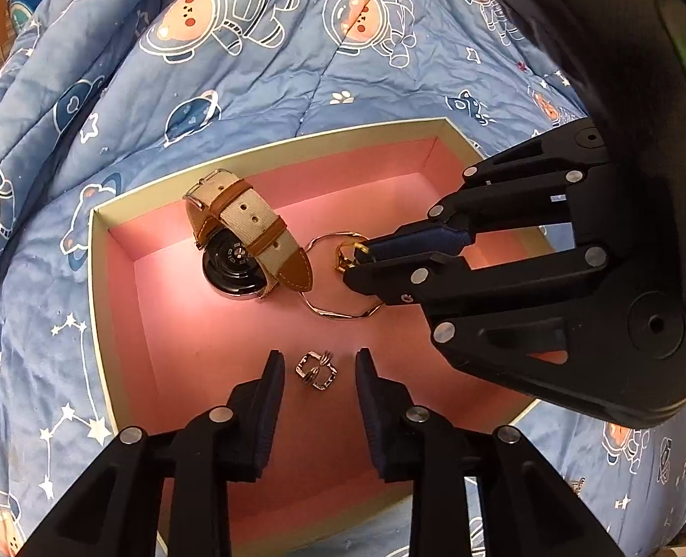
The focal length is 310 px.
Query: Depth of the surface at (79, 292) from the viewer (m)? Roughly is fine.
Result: Around 0.12 m.
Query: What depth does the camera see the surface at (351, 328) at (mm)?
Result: About 145 mm.
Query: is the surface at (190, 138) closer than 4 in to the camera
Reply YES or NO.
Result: NO
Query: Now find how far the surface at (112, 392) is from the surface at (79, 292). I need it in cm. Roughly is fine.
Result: They're about 9 cm apart.
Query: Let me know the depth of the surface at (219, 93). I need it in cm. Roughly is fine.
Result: The surface at (219, 93) sits about 18 cm away.
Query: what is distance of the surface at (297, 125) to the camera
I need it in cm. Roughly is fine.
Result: Approximately 20 cm.
